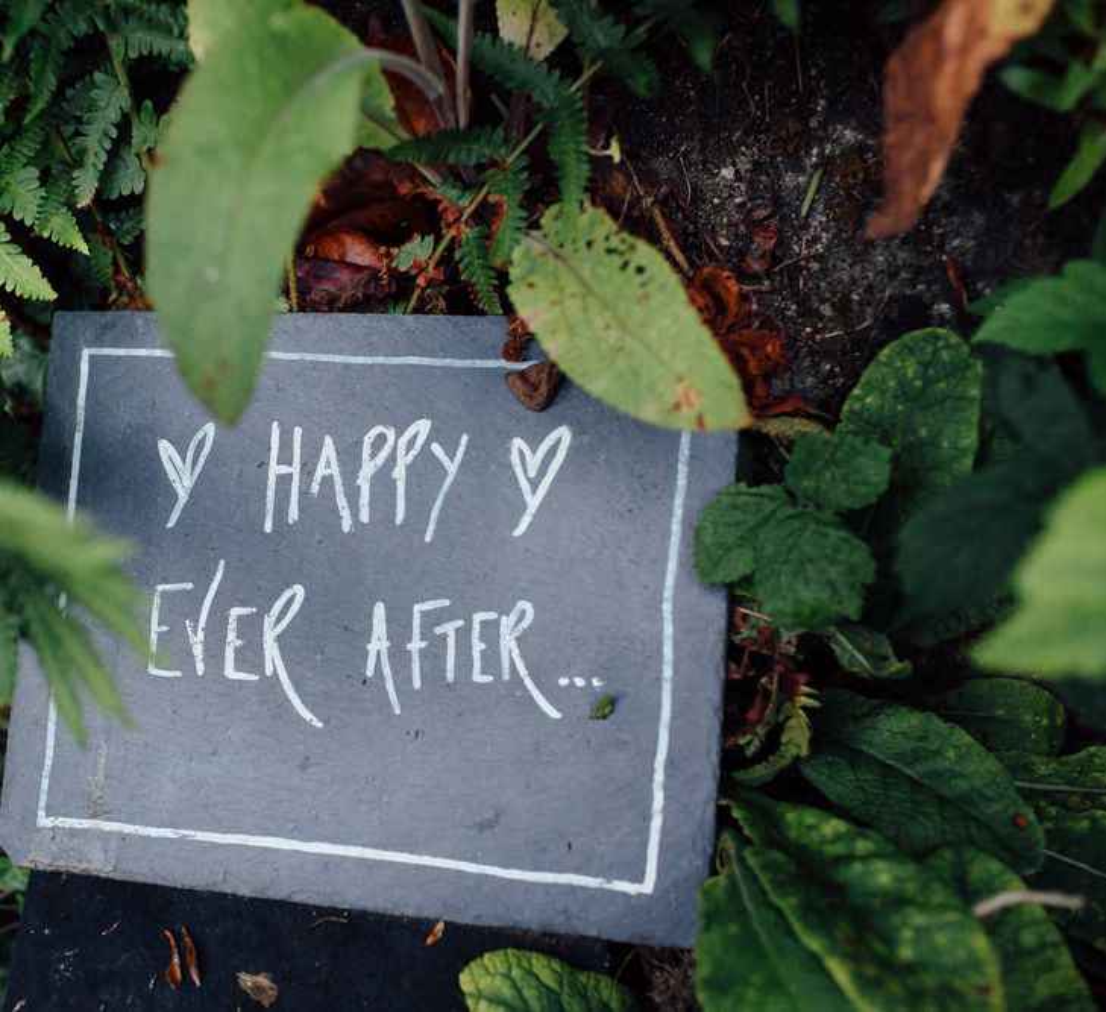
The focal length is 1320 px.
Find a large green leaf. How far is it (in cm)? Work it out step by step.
Pixel: (622, 325)
Endpoints: (531, 234), (732, 428)
Size in pixels = √((732 − 531)² + (428 − 234)²) = 279 px
Real size ≈ 10.2 cm
Distance = focal length × real size ÷ size in pixels = 1320 × 10.2 ÷ 279 = 48.3 cm
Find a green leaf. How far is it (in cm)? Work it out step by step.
Pixel: (918, 779)
Endpoints: (815, 724), (1040, 845)
Size in pixels = √((1040 − 815)² + (845 − 724)²) = 255 px
Real size ≈ 9.8 cm
Distance = focal length × real size ÷ size in pixels = 1320 × 9.8 ÷ 255 = 50.7 cm
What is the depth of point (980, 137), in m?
0.520
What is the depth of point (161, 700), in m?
0.546
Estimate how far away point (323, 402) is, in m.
0.545
